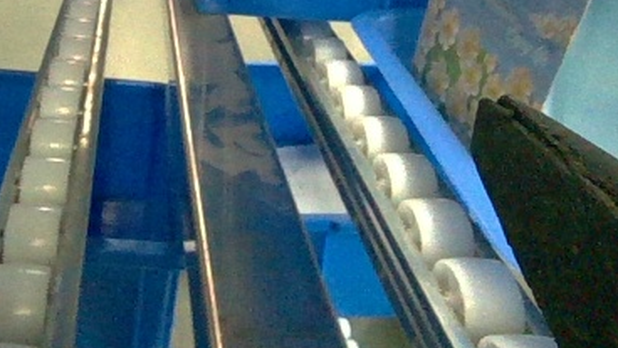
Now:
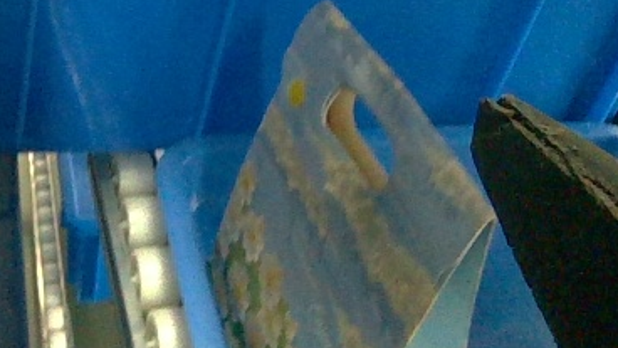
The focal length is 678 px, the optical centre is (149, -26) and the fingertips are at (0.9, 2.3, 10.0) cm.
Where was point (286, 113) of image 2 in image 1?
out of view
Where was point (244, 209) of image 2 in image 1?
[438, 15]
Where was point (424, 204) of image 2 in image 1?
out of view
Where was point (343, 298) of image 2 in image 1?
[537, 3]
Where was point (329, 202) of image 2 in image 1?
out of view
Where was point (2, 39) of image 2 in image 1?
out of view
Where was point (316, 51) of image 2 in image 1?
out of view
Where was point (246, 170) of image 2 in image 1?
out of view
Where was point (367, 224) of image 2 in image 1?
out of view
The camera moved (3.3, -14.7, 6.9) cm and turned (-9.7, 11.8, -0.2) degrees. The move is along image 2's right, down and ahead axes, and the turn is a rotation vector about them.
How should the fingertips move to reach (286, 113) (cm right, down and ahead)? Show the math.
Match in image 1: out of view, so can't triangulate
Depth: about 28.1 cm
Right of the camera = (x - centre x) * depth / focal length = (286 - 149) * 28.1 / 678 = 5.7 cm
Down from the camera = (y - centre y) * depth / focal length = (113 - (-26)) * 28.1 / 678 = 5.8 cm
From the fingertips = (right, down, depth) - fingertips = (5.7, 5.8, 28.1) - (0.9, 2.3, 10.0) = (4.8, 3.5, 18.1) cm
Would closing now pinch that exact spot? no
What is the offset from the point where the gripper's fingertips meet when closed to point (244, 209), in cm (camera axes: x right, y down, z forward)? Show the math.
Match in image 1: (438, 15)
Lens distortion: small
With the camera's turn undone = (438, 15) rotated by (9.7, -11.8, 0.2) degrees = (285, -99)
Disparity in y = -99 - 209 = -308 px
Pixels from centre = -99 - (-26) = -73 px
Depth = (focal length * move down - pixels from centre * move ahead) / disparity = (678 * (-14.7) - (-73) * 6.9) / (-308) = (-9966.6 - (-503.7)) / (-308) = -9462.9 / (-308) = 30.7 cm
Right of the camera = (x - centre x) * depth / focal length = (244 - 149) * 30.7 / 678 = 4.3 cm
Down from the camera = (y - centre y) * depth / focal length = (209 - (-26)) * 30.7 / 678 = 10.6 cm
From the fingertips = (right, down, depth) - fingertips = (4.3, 10.6, 30.7) - (0.9, 2.3, 10.0) = (3.4, 8.3, 20.7) cm
Would closing now pinch that exact spot? no
